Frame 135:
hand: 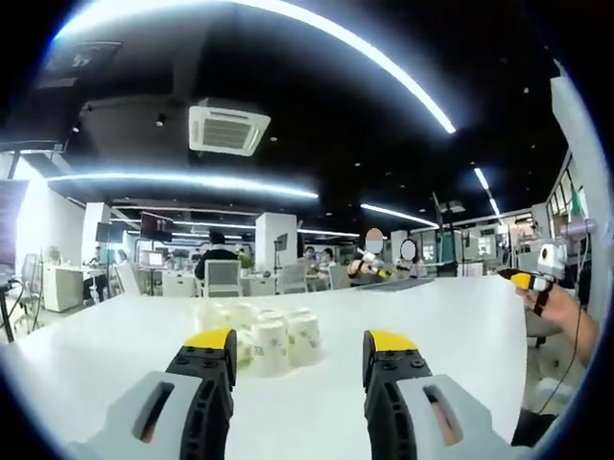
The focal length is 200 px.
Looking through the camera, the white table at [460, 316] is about 0.45 meters away.
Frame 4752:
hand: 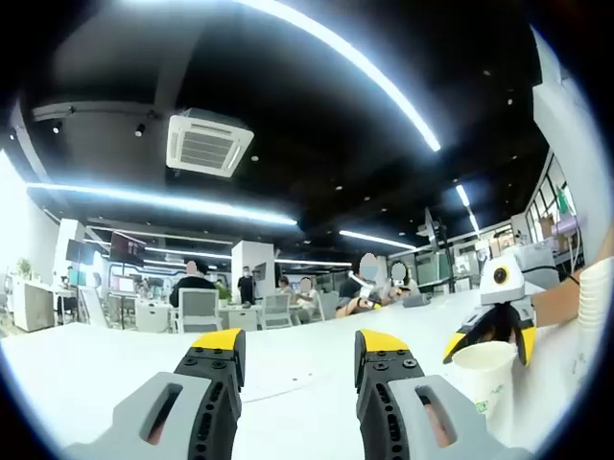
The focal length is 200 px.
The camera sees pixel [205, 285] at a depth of 2.15 meters.
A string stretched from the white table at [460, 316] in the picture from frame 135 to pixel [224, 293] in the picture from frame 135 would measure 2.51 meters.
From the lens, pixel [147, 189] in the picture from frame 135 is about 3.99 meters away.
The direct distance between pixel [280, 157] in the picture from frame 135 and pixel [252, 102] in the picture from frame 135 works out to 1.35 meters.
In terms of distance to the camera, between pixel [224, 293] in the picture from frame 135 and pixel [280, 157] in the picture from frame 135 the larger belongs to pixel [280, 157] in the picture from frame 135.
